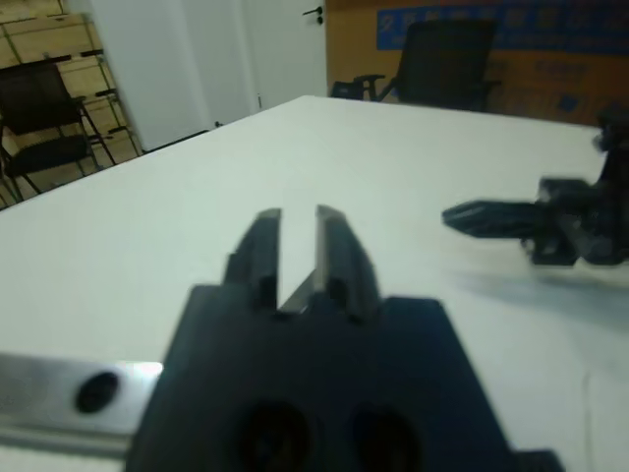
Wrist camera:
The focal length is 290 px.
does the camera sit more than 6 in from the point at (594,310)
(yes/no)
yes

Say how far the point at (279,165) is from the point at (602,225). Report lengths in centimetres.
That's roughly 42.6 cm.

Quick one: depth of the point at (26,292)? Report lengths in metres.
0.313 m.

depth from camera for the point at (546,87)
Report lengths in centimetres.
Depth: 138.1 cm.

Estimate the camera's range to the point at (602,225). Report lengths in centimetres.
About 21.0 cm.

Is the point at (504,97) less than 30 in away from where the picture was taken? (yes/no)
no

